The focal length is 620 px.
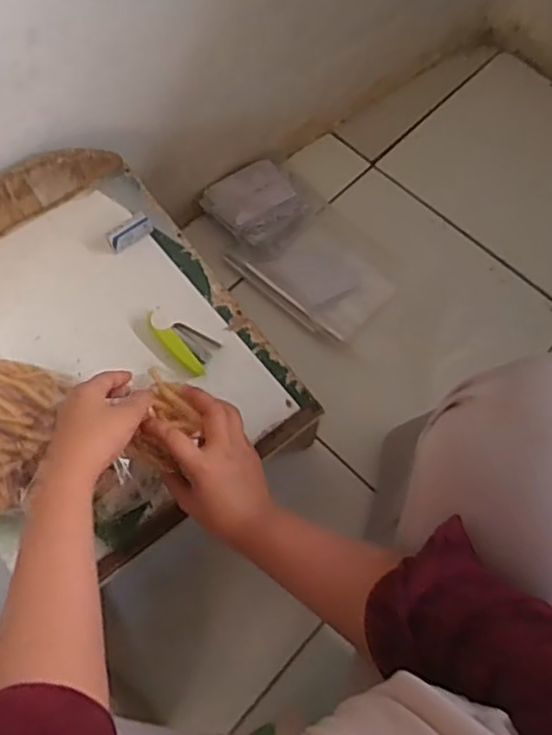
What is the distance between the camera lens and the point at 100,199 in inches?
29.41

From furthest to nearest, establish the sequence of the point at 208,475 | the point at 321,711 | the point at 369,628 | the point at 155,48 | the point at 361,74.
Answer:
1. the point at 361,74
2. the point at 321,711
3. the point at 155,48
4. the point at 208,475
5. the point at 369,628

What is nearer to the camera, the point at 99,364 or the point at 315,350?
the point at 99,364

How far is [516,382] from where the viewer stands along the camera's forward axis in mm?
475

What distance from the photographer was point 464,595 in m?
0.423

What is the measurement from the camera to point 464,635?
402 millimetres

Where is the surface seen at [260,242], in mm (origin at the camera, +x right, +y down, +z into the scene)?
(-22, -180, 882)

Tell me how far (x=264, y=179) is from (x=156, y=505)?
0.503 meters

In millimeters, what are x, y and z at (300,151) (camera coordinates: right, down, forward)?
(40, -361, 1004)

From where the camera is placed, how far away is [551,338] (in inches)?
35.68

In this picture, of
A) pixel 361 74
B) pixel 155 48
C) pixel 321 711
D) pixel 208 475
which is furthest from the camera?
pixel 361 74

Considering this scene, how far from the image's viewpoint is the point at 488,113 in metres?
1.055

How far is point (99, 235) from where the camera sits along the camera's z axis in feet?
2.400

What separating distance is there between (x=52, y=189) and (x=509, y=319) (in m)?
0.659

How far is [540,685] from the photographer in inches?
12.50

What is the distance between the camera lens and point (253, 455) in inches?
22.47

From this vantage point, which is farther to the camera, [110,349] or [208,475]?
[110,349]

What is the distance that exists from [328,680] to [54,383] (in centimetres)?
49.9

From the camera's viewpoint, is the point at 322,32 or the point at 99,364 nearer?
the point at 99,364

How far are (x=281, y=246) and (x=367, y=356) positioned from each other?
20.6cm

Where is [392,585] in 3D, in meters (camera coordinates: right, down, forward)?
(0.078, 0.144, 0.422)

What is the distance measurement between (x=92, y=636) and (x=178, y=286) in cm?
39.2

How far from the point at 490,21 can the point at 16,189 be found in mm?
886
